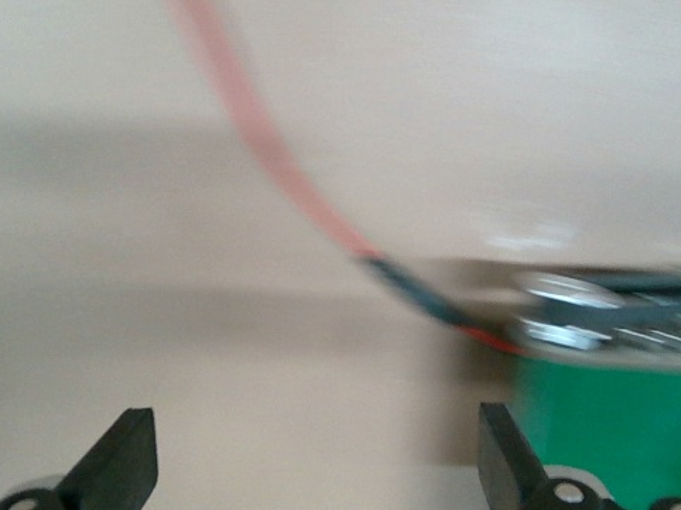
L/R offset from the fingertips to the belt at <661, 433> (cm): right by 14
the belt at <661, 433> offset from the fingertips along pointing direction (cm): 6
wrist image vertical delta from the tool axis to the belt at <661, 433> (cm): down by 3
